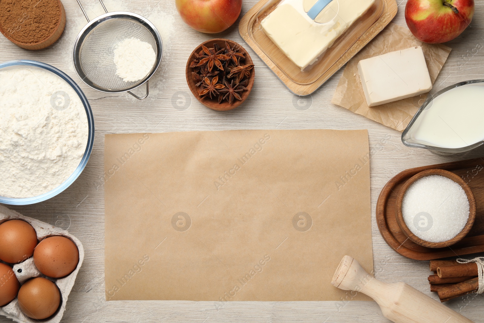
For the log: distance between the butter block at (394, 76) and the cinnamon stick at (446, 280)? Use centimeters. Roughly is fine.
21 cm
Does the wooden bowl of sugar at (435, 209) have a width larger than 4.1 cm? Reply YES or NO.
YES
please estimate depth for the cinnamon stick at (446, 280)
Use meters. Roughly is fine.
Estimated at 0.36 m.
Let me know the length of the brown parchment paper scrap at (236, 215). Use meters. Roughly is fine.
Around 0.28 m, longest side.
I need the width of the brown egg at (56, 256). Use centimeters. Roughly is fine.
Looks like 4 cm.
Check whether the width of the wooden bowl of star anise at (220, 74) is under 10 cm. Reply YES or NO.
YES
